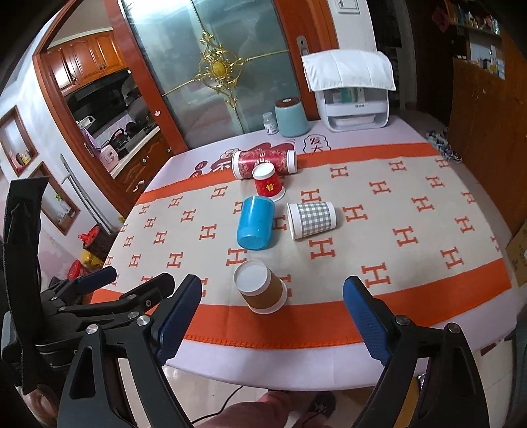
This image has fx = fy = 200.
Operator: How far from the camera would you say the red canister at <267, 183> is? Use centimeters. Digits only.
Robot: 49.9
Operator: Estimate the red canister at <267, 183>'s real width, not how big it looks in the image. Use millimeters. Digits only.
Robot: 62
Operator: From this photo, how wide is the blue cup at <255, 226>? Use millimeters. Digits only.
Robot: 72
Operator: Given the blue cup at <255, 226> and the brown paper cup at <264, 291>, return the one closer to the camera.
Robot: brown paper cup
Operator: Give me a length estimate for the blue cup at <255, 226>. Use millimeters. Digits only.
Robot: 122
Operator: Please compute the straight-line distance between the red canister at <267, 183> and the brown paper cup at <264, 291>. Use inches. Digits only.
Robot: 11.3
